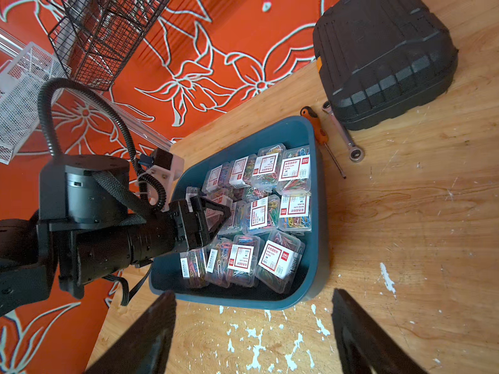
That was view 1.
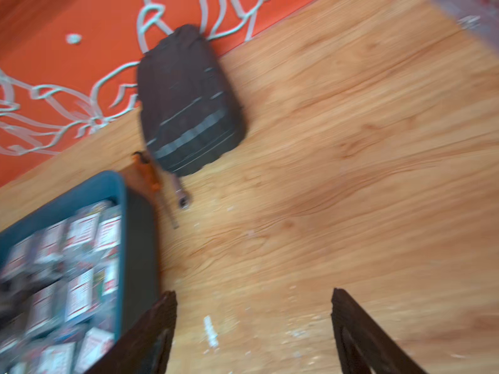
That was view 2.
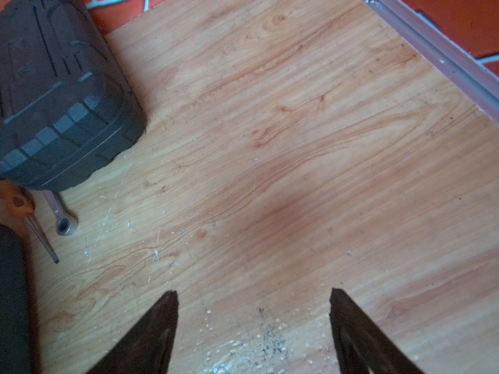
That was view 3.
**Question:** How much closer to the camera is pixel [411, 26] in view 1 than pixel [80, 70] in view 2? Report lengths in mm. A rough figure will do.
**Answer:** 168

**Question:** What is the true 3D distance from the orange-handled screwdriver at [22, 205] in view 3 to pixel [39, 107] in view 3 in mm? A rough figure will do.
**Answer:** 116

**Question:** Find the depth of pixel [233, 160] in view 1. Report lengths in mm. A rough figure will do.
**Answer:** 421

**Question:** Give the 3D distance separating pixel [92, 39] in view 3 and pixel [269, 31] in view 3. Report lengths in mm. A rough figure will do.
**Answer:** 199

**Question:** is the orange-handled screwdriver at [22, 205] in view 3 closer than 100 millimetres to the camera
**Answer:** no

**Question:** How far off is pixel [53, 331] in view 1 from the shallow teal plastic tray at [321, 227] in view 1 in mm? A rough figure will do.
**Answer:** 793

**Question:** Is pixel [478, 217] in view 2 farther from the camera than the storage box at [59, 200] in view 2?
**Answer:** no

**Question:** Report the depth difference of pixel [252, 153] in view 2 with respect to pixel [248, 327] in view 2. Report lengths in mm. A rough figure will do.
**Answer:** 77

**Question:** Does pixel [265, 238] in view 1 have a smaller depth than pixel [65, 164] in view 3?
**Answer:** no

